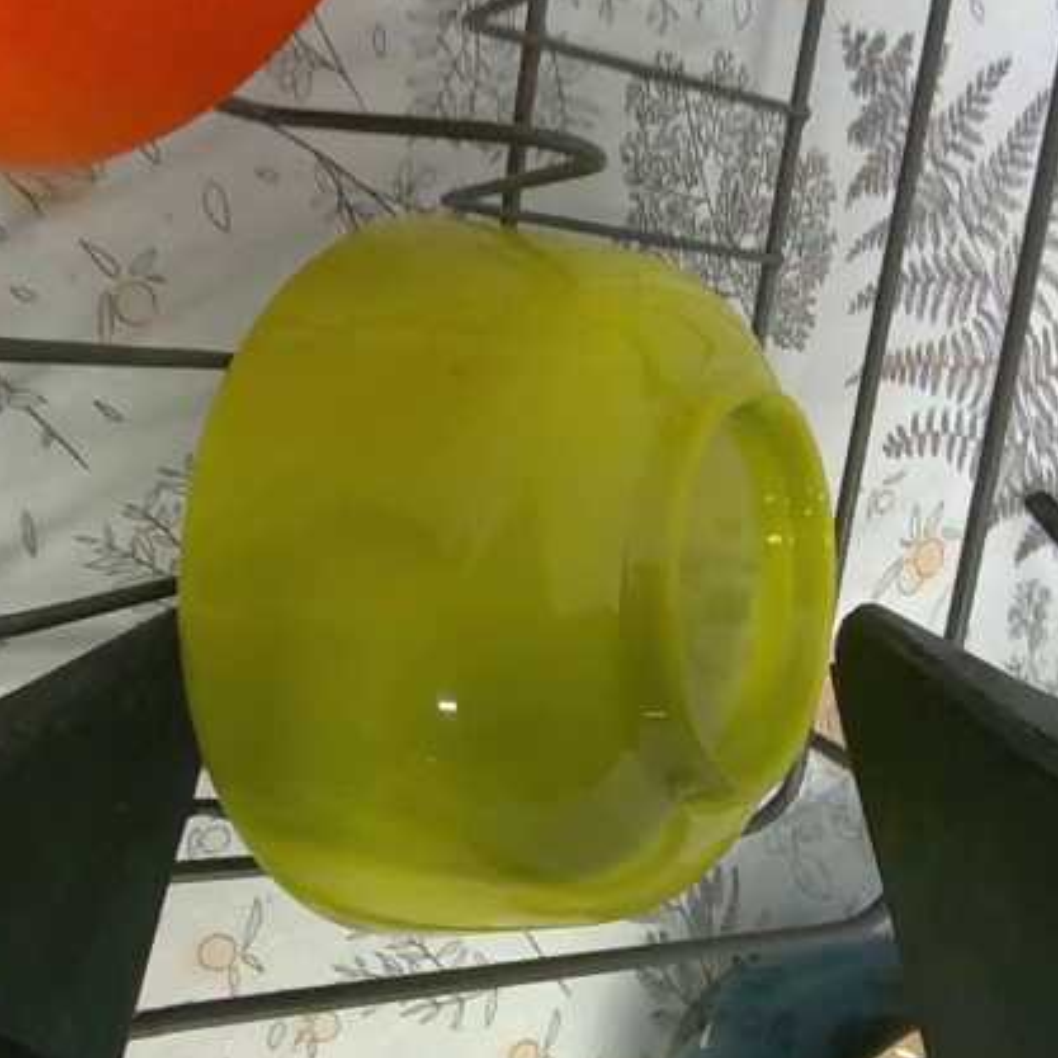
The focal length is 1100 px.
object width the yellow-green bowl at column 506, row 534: 93mm
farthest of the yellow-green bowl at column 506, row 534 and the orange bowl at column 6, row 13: The yellow-green bowl
